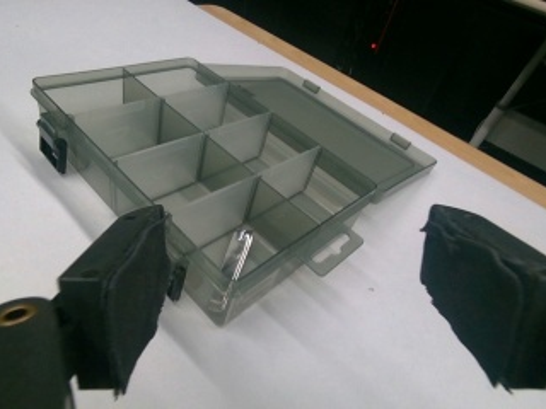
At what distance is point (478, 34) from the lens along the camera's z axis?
1457mm

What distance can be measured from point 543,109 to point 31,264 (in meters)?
1.76

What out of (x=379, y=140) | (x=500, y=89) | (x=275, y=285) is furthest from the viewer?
(x=500, y=89)

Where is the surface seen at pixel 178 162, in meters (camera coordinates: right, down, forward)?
(-0.060, -0.026, 0.233)

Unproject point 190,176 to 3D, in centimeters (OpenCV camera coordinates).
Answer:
(-5.6, -1.9, 25.0)

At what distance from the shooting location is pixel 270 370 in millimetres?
177

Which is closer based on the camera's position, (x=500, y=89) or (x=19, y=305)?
(x=19, y=305)

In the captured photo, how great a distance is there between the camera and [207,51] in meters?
0.44

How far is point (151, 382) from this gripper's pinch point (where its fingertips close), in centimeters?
10.3

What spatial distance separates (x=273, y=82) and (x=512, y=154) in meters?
1.49

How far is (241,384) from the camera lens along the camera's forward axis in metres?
0.17

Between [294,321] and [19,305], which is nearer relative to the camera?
[19,305]

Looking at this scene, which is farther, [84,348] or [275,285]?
[275,285]

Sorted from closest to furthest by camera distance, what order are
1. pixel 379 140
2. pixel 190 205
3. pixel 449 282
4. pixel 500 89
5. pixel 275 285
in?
pixel 449 282, pixel 190 205, pixel 275 285, pixel 379 140, pixel 500 89

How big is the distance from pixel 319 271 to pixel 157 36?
1.236ft

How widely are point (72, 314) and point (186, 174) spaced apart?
0.19 meters

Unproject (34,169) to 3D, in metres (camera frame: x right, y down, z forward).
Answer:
(-0.153, -0.022, 0.232)

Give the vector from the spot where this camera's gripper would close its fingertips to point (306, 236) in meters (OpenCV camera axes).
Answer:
(0.011, 0.009, 0.076)

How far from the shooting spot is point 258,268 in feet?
0.54

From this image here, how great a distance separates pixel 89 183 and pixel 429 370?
226 mm

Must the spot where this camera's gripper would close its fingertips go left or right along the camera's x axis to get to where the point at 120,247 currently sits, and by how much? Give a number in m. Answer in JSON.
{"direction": "left", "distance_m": 0.036}

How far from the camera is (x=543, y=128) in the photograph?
1.42 m

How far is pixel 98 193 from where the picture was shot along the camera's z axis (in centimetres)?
22.7

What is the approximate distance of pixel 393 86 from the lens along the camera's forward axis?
69.00 inches

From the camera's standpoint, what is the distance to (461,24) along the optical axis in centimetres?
141.2

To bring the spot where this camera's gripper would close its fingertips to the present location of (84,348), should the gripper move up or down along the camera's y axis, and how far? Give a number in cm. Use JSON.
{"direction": "down", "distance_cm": 1.8}
